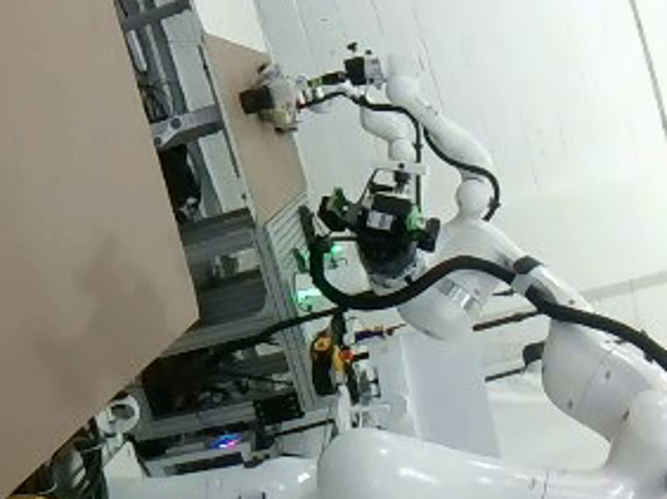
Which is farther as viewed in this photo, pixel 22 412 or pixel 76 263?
pixel 76 263

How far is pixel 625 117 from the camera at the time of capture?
3.613 m

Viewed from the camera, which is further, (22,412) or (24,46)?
(24,46)

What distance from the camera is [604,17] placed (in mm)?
3586

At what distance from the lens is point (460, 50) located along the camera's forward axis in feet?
12.240

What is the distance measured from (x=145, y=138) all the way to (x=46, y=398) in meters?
0.534

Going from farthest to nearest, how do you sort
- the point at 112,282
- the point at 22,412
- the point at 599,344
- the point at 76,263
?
the point at 599,344 > the point at 112,282 > the point at 76,263 > the point at 22,412

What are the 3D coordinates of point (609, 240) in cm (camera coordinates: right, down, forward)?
(122.8, -6.0, 368.4)

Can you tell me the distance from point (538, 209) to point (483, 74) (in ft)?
2.078

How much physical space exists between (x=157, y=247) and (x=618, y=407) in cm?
59.0

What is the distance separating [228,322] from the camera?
2889mm

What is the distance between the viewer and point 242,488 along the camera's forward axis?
3.124 feet

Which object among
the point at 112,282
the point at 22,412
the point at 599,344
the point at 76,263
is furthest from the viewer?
the point at 599,344

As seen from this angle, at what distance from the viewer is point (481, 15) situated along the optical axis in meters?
3.694

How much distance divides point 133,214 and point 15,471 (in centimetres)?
46.6

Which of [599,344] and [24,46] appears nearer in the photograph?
[24,46]

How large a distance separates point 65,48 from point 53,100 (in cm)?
9.8

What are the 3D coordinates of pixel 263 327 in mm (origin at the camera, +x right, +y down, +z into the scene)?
(-222, 250, 2734)

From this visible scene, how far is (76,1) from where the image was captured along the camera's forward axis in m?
0.985

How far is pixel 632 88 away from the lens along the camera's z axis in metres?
3.595

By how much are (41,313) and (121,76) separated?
1.573 feet

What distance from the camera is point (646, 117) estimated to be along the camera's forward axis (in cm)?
359.2

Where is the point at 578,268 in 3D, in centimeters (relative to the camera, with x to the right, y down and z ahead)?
(109.6, 6.7, 372.4)
